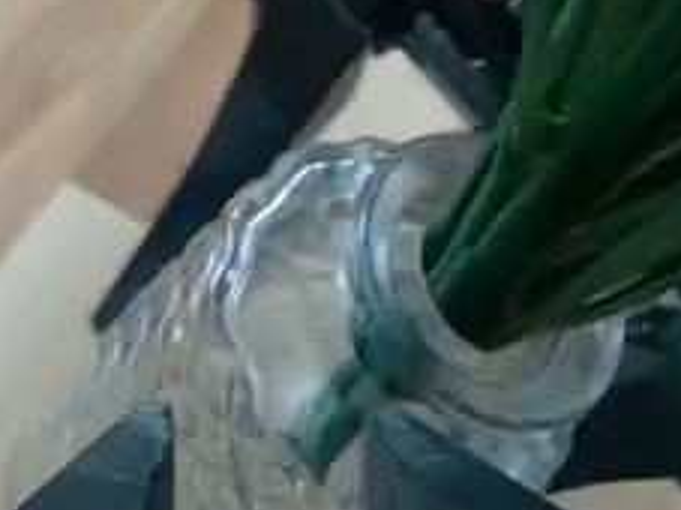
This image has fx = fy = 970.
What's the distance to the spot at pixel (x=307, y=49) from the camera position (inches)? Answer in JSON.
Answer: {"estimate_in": 7}
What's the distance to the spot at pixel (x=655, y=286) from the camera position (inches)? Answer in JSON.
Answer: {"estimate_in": 4}
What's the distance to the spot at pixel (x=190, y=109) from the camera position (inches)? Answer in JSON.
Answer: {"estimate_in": 11}
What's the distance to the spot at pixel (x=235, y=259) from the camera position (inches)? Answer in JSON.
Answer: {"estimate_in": 5}
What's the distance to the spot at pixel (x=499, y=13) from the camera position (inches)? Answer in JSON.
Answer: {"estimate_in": 7}
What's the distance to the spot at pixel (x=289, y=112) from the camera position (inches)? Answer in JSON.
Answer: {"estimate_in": 7}
